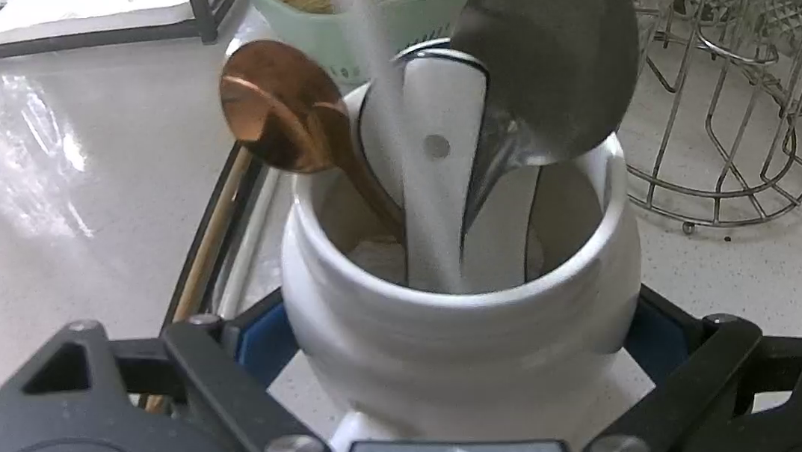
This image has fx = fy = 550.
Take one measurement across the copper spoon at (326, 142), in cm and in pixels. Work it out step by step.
Physical span ≈ 3.8 cm
Edge pixels: (226, 60), (384, 190)
Span in pixels = √((384 − 226)² + (190 − 60)²) = 205 px
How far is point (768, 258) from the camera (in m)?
0.238
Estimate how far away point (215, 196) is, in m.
0.268
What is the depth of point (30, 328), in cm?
20.5
